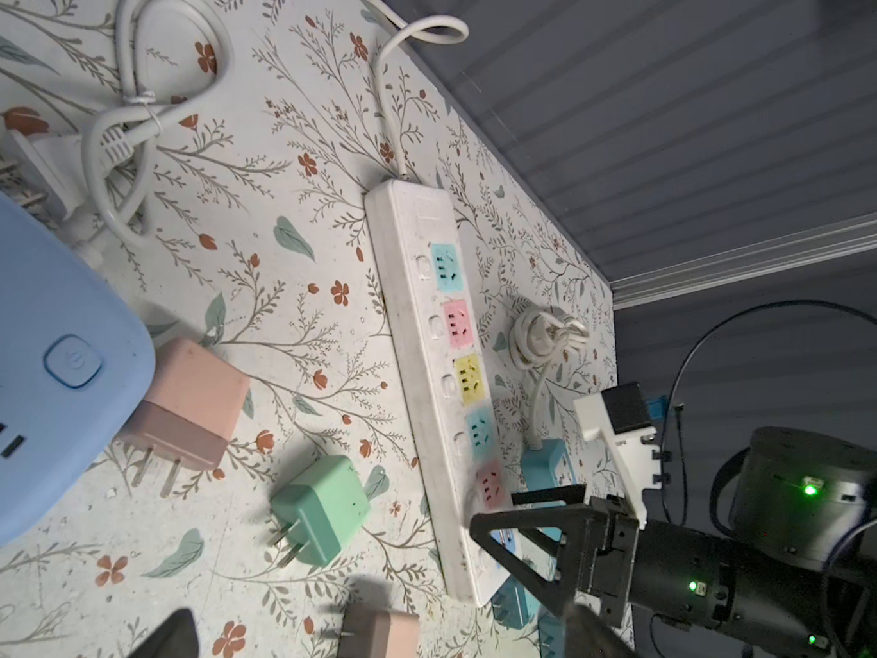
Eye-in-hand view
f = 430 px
Would shoving the button at (x=74, y=362) rightward bring it closer to the middle of the picture?
yes

Suppose a caption reads 'the button at (x=74, y=362) appears on the right side of the white power strip at (x=411, y=217)'. Is the caption in error?
yes

With view-space z negative in front of the camera, would the plug at (x=322, y=506) or the button at (x=74, y=362) have a z of greater magnitude? Answer the plug at (x=322, y=506) or the button at (x=74, y=362).
the plug

